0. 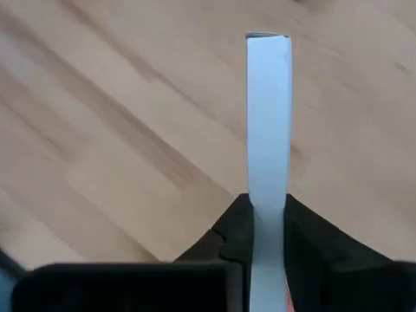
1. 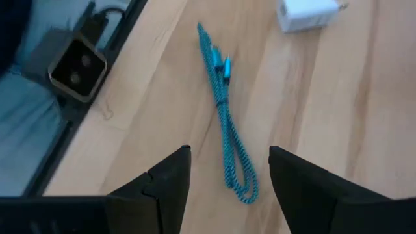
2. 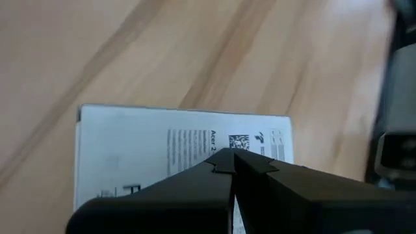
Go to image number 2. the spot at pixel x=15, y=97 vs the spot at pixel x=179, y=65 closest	the spot at pixel x=15, y=97
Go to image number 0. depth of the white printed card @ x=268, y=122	0.089m
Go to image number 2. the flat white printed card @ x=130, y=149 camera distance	0.089m
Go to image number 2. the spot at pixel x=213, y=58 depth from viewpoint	0.105m
